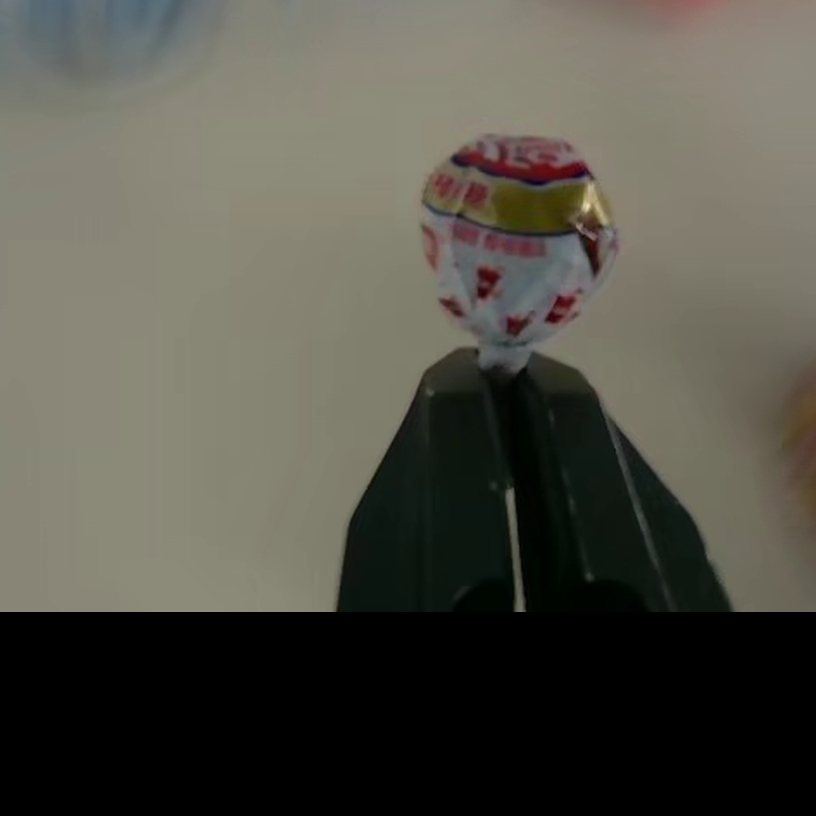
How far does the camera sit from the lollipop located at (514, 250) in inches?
3 inches
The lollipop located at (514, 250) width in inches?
1 inch
